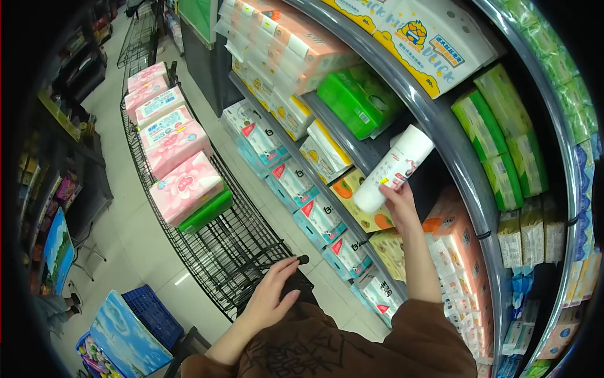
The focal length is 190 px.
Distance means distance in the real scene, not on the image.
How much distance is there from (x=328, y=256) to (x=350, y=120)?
100.3cm

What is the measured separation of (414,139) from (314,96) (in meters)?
0.363

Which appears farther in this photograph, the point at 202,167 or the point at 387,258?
the point at 387,258

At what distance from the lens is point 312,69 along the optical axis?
0.419 meters

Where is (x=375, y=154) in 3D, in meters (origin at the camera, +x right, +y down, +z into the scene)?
(0.213, -0.164, 0.612)

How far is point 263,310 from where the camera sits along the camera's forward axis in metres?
0.302

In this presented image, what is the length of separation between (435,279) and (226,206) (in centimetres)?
53.4

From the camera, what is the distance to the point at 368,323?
5.165 feet

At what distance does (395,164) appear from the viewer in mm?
405

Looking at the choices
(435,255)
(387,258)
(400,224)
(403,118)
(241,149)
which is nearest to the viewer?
(400,224)

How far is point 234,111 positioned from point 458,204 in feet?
4.730

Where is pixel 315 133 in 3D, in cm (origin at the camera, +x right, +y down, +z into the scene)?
(1.4, -25.6, 68.0)

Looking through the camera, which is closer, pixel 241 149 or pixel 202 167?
pixel 202 167

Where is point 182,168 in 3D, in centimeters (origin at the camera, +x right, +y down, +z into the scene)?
(-24.7, -6.6, 30.5)

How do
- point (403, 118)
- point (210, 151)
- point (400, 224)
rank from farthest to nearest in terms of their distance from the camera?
point (403, 118) > point (400, 224) > point (210, 151)

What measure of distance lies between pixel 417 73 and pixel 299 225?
44.72 inches

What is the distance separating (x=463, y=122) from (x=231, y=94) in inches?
54.01

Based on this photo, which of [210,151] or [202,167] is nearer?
[202,167]

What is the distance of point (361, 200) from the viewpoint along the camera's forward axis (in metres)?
0.480

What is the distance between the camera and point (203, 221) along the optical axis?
1.320 ft

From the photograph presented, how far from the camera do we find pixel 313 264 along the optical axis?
1496 millimetres

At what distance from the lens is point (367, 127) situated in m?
0.523

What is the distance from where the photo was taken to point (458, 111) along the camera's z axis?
0.350m
